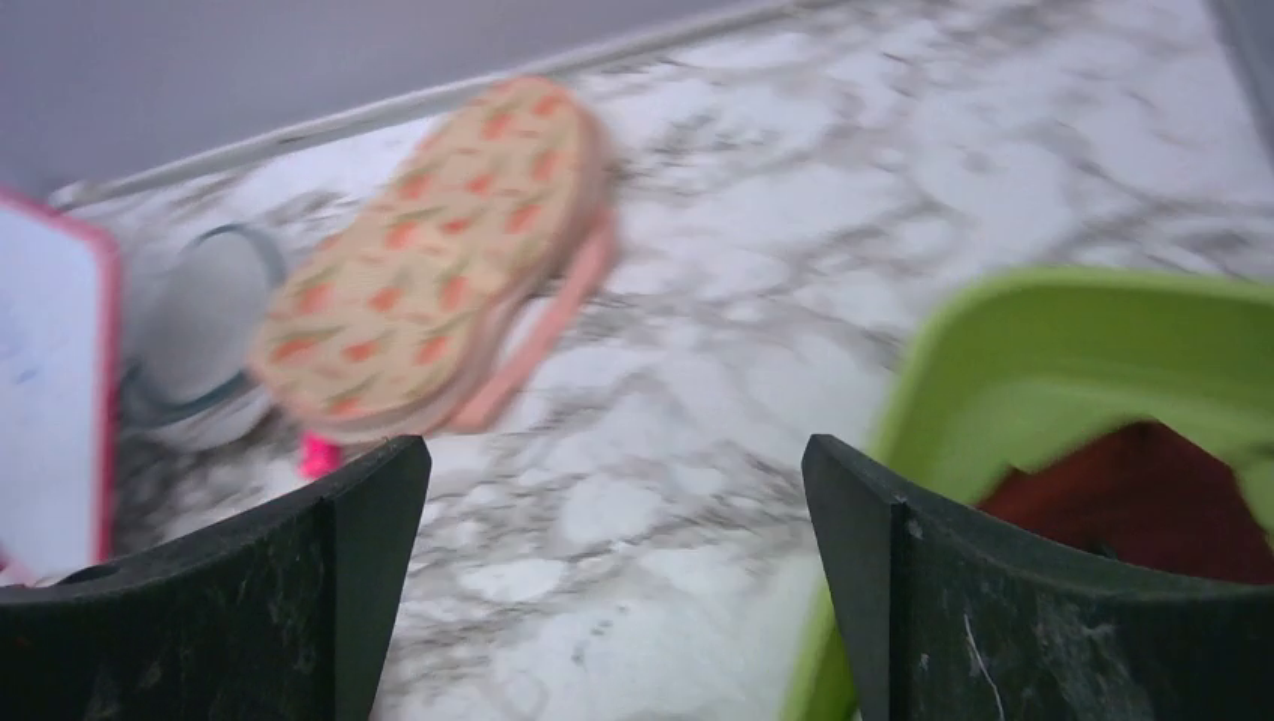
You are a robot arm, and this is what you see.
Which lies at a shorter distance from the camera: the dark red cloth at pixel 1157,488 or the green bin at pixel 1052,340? The dark red cloth.
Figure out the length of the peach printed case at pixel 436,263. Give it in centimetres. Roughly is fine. Approx. 31 cm.
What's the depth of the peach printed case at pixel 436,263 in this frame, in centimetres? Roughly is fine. Approx. 49 cm.
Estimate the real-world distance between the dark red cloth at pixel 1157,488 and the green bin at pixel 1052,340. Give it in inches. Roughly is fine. Approx. 3 in.
